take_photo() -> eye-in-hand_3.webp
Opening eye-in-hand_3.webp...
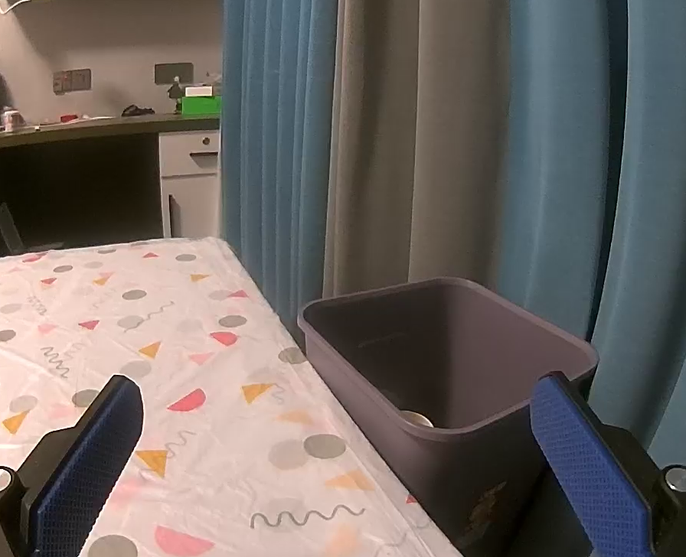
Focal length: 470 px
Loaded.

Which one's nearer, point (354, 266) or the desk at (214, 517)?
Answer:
That's the desk at (214, 517).
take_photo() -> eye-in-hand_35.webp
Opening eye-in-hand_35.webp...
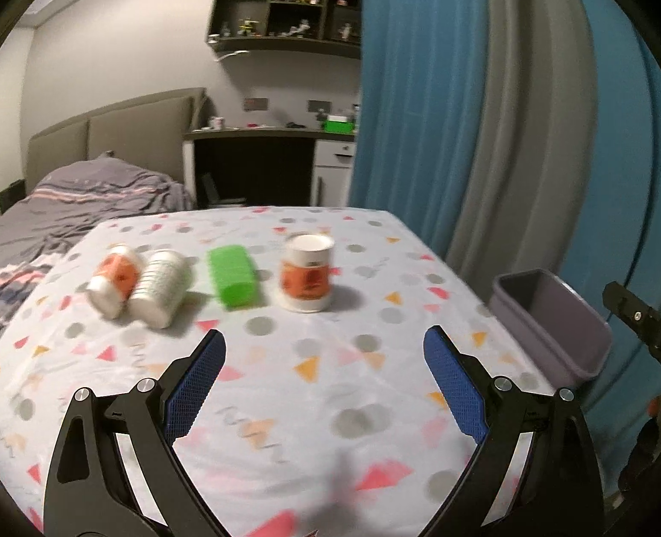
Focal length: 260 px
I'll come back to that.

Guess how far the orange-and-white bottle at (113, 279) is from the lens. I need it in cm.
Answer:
That's 23.1 cm.
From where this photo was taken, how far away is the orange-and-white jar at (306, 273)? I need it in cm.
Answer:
28.7 cm, roughly.
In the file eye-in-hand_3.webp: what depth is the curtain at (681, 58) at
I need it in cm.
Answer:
Depth: 25.7 cm.
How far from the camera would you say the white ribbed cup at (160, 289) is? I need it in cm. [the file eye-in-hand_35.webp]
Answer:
23.6 cm, roughly.
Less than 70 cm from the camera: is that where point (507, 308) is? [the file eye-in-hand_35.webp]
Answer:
Yes
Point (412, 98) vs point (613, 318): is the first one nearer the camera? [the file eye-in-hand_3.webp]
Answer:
No
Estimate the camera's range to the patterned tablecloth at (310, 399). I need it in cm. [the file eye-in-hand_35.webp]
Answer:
Approximately 20.9 cm.
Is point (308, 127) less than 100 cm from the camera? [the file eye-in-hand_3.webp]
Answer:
Yes
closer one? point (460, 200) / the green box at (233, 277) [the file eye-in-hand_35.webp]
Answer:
The green box at (233, 277), by the look of it.
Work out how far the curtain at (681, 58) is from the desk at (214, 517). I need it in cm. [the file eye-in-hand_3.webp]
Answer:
It comes to 45.9 cm.
